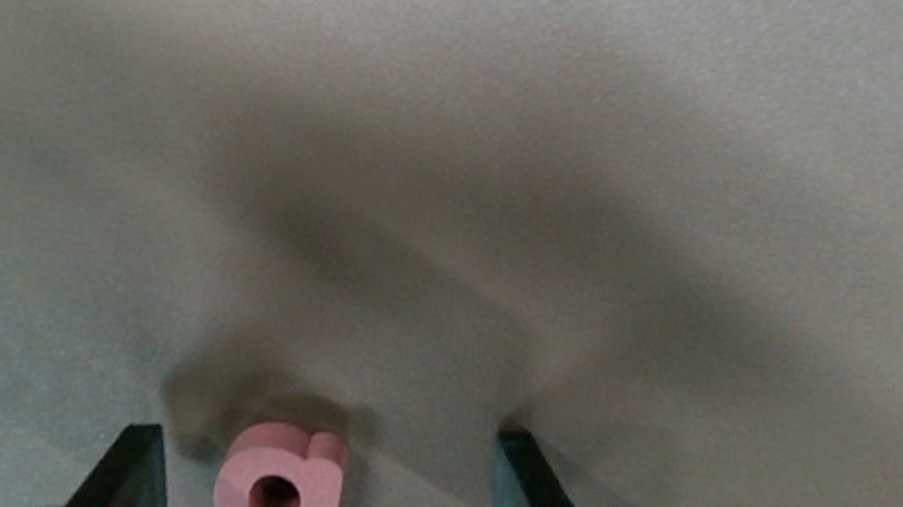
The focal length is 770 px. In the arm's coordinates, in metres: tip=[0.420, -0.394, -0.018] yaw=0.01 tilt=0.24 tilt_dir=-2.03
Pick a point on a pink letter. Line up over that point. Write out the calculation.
Pink letter: pixel (278, 488)
Spot straight below the gripper: (330, 455)
Gap right in the picture ≈ -0.008 m
Gap up in the picture ≈ 0.002 m
Picture right, in the arm's axes = (cos(yaw), sin(yaw)) = (cos(0.01), sin(0.01)) = (1.000, 0.010)
Picture up, in the arm's axes = (-sin(yaw), cos(yaw)) = (-0.010, 1.000)
Move = gap right × picture right + gap up × picture up = -0.008 × (1.000, 0.010) + 0.002 × (-0.010, 1.000) = (-0.008, 0.002) m
Goal = tip + move = (0.420, -0.394) + (-0.008, 0.002) = (0.412, -0.392) m
Distance to move = √((-0.008)² + 0.002²) = 0.008 m
Already lined up (within 0.02 m)? 0.008 < 0.02, so yes
